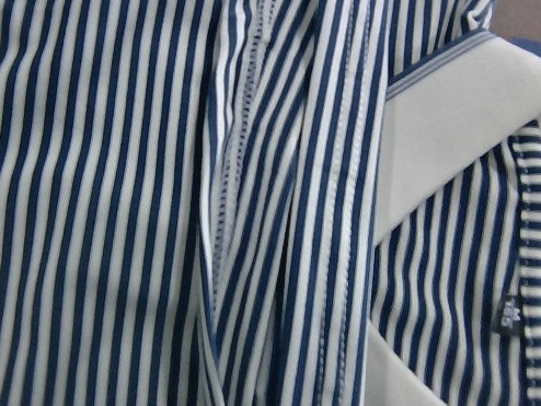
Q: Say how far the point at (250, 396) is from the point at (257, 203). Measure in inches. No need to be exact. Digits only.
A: 2
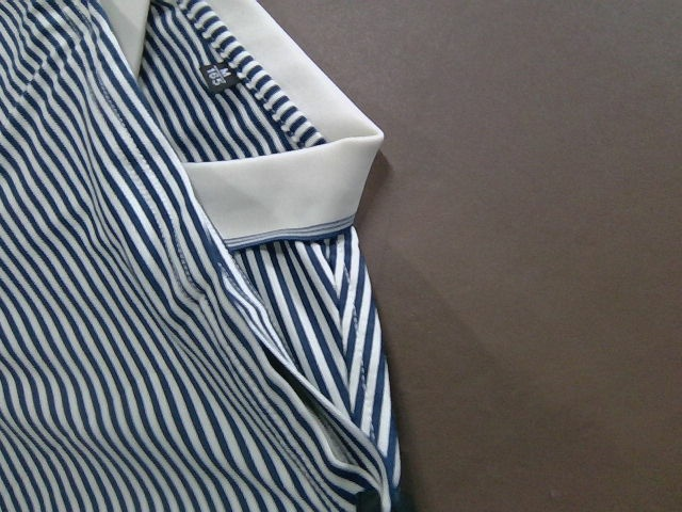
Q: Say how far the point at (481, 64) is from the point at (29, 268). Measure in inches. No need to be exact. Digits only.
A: 9
